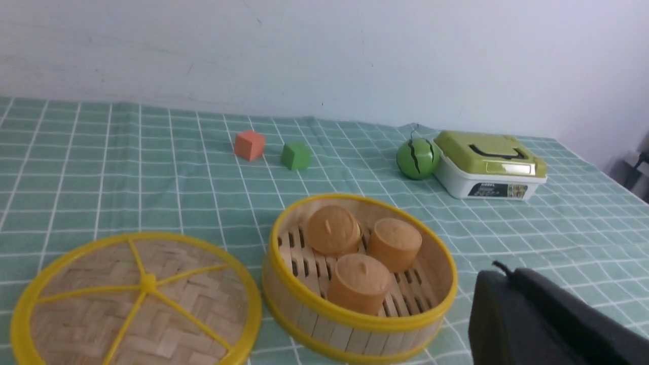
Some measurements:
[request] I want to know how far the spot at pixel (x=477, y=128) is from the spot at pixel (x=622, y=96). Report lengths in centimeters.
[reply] ~41.6cm
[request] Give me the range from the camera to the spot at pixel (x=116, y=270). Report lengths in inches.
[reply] ~17.9in
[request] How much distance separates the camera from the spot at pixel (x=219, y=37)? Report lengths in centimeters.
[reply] ~79.0cm
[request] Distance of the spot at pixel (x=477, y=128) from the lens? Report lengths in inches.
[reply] ~43.2in
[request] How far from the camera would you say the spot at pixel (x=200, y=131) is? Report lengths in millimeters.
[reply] ~787mm
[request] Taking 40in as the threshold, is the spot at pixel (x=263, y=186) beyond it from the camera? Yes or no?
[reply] no
